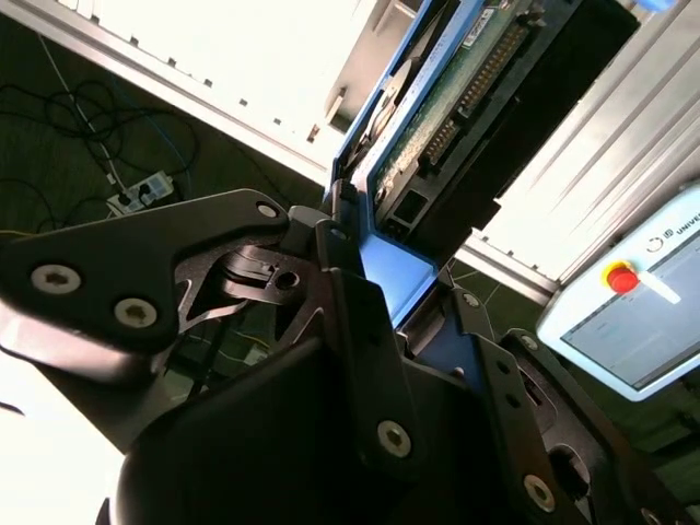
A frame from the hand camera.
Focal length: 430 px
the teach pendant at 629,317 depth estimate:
53.7 centimetres
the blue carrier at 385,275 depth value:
13.1 centimetres
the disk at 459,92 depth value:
11.7 centimetres
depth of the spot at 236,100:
45.5 centimetres
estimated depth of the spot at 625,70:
42.6 centimetres
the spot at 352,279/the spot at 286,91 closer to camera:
The spot at 352,279
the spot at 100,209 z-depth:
143.9 centimetres
